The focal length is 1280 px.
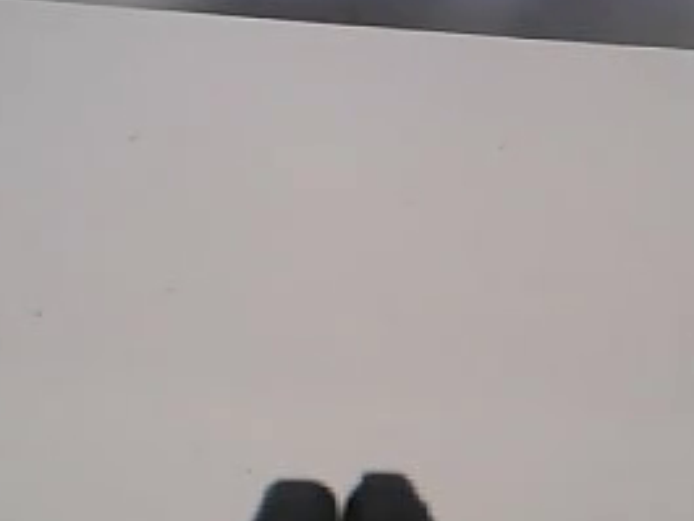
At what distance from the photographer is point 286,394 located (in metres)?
0.423

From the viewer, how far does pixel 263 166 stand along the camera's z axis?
55.3cm

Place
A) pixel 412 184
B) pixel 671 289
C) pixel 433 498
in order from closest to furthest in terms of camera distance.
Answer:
pixel 433 498
pixel 671 289
pixel 412 184

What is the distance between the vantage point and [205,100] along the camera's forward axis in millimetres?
603

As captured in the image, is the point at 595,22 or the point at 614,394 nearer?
the point at 614,394

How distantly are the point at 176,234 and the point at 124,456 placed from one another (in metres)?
0.130

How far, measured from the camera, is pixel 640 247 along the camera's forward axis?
51.3 cm

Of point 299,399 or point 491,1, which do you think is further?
point 491,1

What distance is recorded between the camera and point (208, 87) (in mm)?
613

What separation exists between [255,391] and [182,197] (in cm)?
12.9

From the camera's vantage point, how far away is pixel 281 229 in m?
0.510

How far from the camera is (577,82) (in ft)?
2.109

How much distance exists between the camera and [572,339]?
1.507ft

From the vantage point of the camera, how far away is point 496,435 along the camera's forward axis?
412mm

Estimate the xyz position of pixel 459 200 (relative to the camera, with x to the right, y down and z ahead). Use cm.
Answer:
(4.7, -2.5, 53.7)

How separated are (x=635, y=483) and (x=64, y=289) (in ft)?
0.692

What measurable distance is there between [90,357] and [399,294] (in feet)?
0.382

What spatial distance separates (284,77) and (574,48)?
15.8 centimetres

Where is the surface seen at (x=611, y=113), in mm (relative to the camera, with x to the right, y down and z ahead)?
(125, -69, 614)

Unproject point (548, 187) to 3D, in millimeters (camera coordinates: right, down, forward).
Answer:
(86, -31, 552)

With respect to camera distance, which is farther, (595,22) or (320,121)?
(595,22)

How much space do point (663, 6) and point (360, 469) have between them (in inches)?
22.45

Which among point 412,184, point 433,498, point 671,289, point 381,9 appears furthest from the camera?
point 381,9
